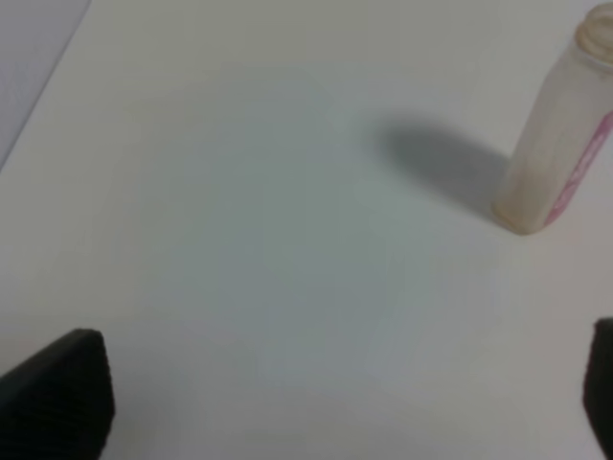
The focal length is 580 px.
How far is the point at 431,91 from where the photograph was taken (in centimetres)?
48.9

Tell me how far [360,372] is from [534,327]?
10.8 cm

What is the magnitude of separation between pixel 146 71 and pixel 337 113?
6.91 inches

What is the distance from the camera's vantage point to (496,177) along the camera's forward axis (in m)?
0.425

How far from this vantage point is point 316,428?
0.309 meters

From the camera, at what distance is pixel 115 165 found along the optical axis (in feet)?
1.437

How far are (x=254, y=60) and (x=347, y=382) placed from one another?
31.3cm

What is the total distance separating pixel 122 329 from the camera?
34.8cm

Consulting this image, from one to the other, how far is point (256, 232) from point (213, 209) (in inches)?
1.49

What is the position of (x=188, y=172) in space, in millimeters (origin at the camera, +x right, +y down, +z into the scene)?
(-87, -41, 432)

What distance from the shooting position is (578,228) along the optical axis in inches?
15.53

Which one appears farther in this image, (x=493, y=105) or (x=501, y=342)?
(x=493, y=105)

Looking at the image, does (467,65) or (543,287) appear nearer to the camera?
(543,287)

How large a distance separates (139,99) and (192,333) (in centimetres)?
23.2

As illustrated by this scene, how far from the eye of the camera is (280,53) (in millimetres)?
527

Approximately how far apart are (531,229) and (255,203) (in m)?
0.187

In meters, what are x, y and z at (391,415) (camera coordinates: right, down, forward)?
(0.046, 0.101, 0.313)

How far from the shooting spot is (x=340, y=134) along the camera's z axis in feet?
1.497

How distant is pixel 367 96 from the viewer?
486 mm

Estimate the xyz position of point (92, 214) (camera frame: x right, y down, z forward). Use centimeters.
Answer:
(-14.8, -0.9, 40.7)
